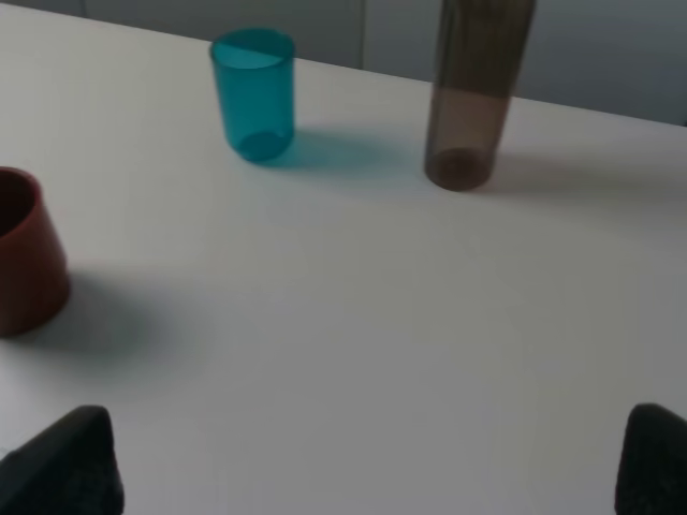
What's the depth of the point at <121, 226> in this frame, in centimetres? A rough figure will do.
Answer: 52 cm.
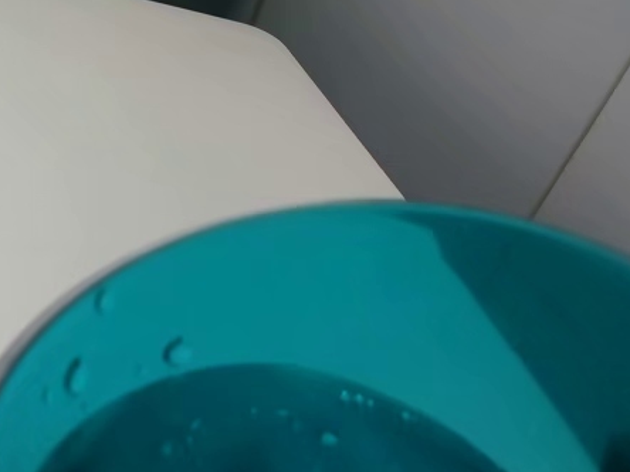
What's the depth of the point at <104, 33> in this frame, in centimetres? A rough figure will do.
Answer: 52 cm.
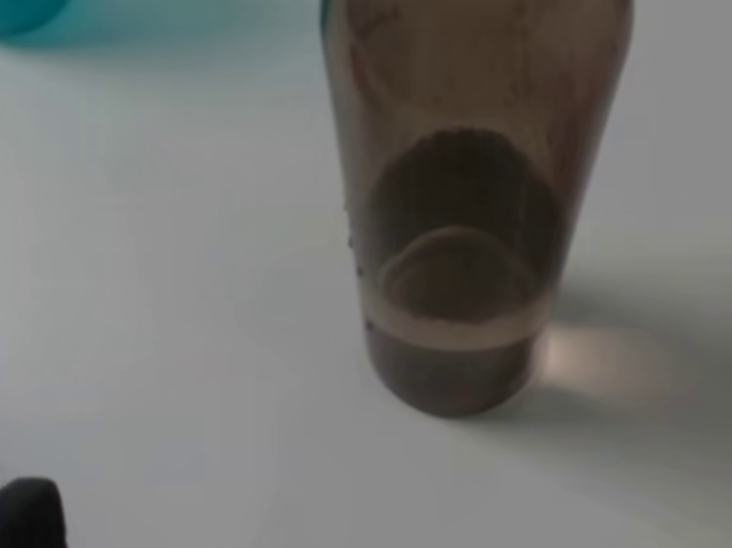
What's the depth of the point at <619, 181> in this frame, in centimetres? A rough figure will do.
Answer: 38 cm.
